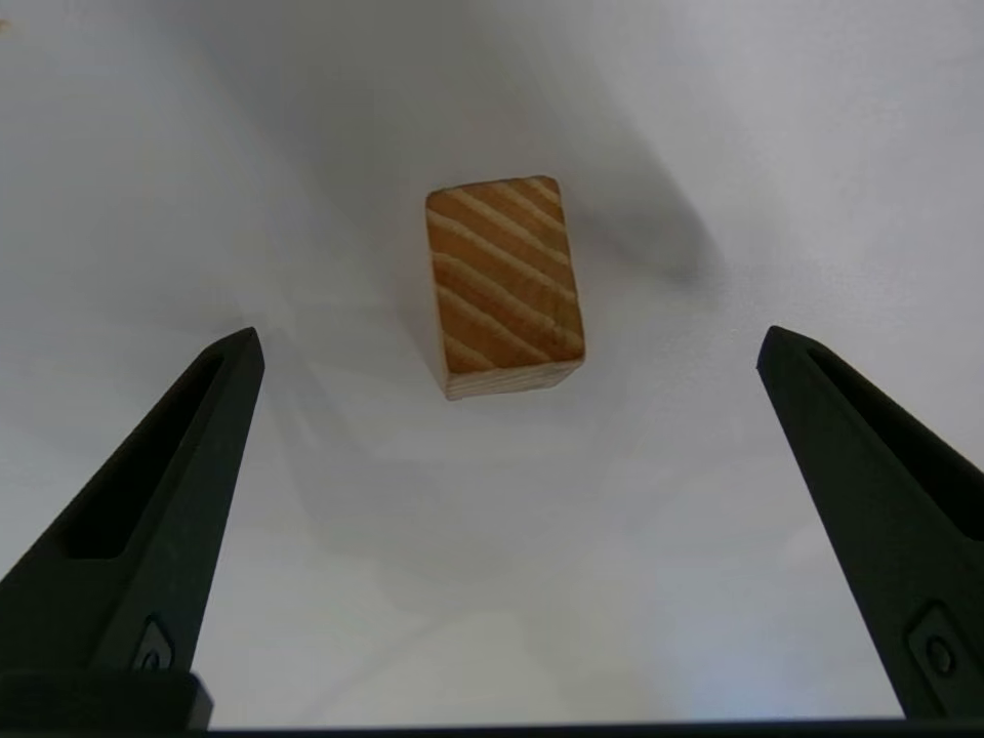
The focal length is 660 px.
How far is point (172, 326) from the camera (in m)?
0.130
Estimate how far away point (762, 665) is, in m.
0.241
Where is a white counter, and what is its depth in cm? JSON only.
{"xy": [11, 205], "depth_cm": 11.3}
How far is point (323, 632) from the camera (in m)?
0.192
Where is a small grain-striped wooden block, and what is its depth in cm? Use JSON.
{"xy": [502, 282], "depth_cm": 11.9}
